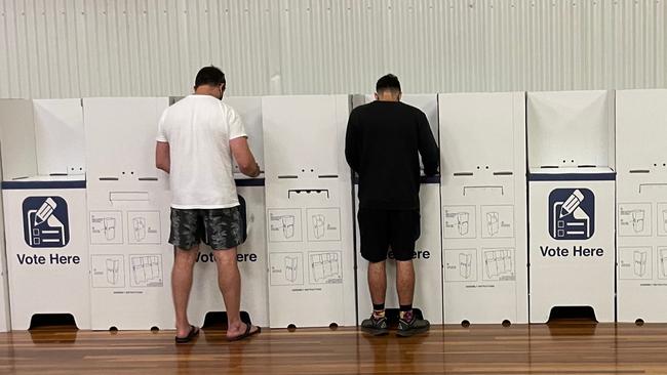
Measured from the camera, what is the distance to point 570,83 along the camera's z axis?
5.59m

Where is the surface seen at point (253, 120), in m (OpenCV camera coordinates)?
(-0.48, -0.41, 4.48)

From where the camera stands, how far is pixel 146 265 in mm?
4422

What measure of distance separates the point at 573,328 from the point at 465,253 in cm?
73

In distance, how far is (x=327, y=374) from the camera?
11.7 ft

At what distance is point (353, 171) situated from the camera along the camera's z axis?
14.1ft

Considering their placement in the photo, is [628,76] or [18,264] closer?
[18,264]

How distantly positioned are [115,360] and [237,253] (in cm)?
92

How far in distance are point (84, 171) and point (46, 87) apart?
157cm

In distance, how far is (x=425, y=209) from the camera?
4312 millimetres

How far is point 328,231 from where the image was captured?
4.34m

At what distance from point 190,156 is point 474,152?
160 cm

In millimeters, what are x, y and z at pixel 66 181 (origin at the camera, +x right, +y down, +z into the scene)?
(-1596, -34, 4418)

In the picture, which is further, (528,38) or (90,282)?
(528,38)

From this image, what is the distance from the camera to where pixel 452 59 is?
18.5 feet

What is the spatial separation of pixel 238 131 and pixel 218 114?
0.47ft

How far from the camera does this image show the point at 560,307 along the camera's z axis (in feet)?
14.9

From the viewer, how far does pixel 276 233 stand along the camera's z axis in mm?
4352

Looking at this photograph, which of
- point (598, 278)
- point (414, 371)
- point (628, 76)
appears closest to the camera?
point (414, 371)

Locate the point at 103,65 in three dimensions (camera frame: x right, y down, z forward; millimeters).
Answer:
(-1806, -961, 5801)

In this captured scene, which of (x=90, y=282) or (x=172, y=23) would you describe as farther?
(x=172, y=23)

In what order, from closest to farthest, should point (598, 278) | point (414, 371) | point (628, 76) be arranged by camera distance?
1. point (414, 371)
2. point (598, 278)
3. point (628, 76)

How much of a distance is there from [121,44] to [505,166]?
3.21m
